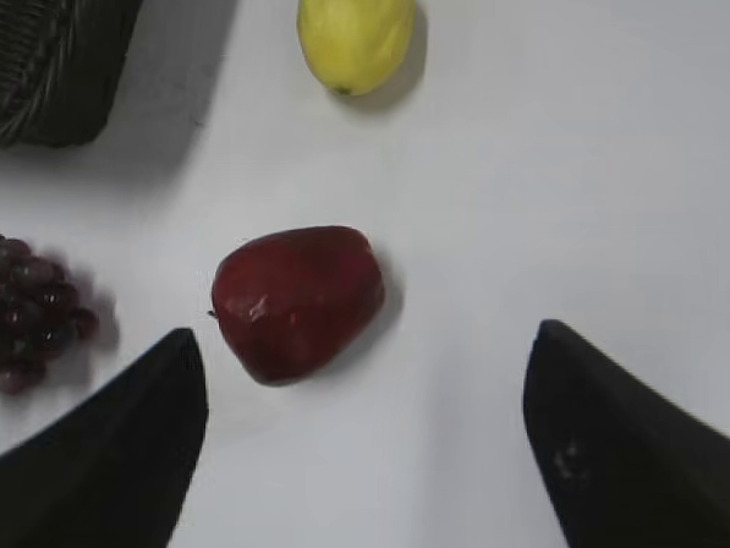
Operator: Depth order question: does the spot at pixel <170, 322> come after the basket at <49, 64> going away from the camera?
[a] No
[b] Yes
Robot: b
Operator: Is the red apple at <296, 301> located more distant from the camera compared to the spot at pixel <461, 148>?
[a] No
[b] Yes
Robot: a
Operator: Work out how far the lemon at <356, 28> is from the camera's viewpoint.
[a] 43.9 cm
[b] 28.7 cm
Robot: b
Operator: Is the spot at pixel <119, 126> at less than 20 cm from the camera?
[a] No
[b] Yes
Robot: a
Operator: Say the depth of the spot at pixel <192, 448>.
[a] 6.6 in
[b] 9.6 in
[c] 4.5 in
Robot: c
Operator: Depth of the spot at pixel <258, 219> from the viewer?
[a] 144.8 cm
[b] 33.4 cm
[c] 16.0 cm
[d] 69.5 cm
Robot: b
